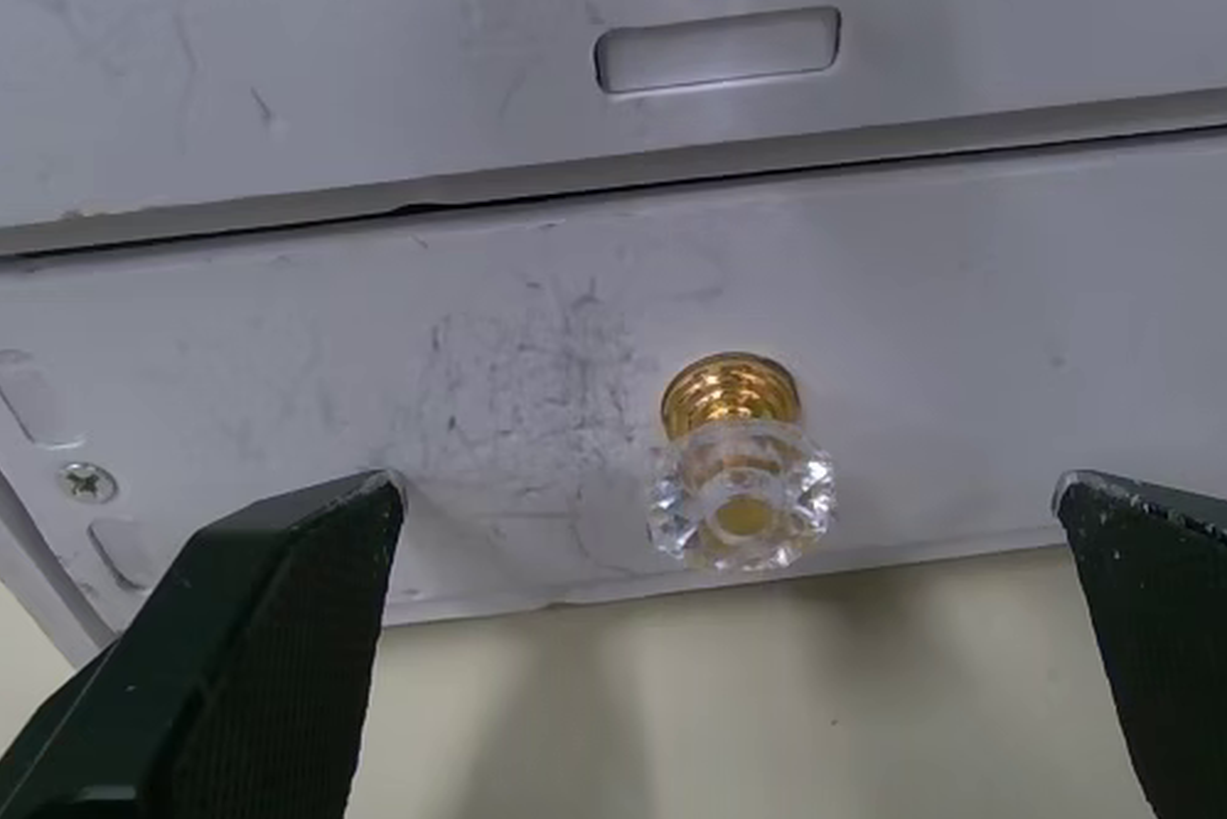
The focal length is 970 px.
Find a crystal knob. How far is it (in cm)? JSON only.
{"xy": [738, 485], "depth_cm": 8.4}
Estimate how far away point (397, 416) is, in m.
0.09
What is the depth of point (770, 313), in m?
0.09
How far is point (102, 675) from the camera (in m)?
0.06
